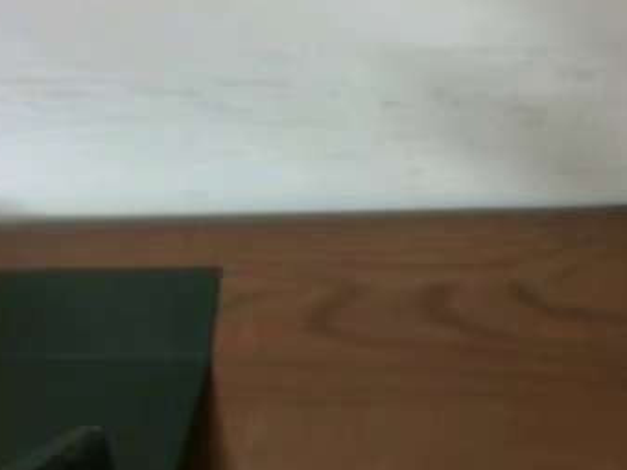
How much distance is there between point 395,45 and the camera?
36.9 centimetres

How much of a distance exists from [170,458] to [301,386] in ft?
0.351

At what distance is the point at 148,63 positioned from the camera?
15.87 inches

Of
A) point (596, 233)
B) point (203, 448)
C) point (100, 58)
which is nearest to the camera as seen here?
point (100, 58)

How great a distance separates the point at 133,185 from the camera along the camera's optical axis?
529mm

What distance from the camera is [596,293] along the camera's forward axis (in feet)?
1.531

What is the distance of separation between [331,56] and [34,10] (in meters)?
0.174

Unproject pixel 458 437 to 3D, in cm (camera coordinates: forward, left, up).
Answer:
(43.3, -10.9, -15.2)

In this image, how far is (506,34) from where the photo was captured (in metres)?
0.353

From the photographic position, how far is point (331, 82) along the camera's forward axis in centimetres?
40.2

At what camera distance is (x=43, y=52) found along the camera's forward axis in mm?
405

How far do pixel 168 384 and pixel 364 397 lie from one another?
150mm

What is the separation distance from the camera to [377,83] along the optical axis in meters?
0.399

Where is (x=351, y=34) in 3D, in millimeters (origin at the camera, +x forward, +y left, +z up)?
(366, -24, 122)

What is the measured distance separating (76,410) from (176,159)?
0.665ft

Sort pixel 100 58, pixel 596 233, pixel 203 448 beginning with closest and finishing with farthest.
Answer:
pixel 100 58
pixel 203 448
pixel 596 233

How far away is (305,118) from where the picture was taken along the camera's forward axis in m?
0.437

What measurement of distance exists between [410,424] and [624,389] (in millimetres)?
168

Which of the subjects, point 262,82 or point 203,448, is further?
point 203,448

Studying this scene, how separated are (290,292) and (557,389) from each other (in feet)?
0.749

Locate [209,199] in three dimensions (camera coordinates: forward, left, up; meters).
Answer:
(0.541, 0.088, 0.030)

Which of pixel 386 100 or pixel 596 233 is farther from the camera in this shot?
pixel 596 233

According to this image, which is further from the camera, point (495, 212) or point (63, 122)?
point (495, 212)
